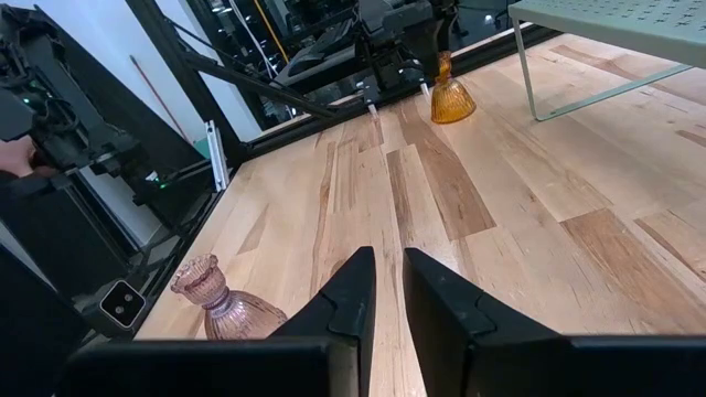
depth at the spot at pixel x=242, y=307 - 11.6 inches.
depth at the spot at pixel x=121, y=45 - 116.4 inches.
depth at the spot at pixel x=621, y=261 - 9.6 inches.
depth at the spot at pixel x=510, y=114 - 18.9 inches.
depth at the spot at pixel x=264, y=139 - 31.3 inches.
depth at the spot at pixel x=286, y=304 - 13.5 inches.
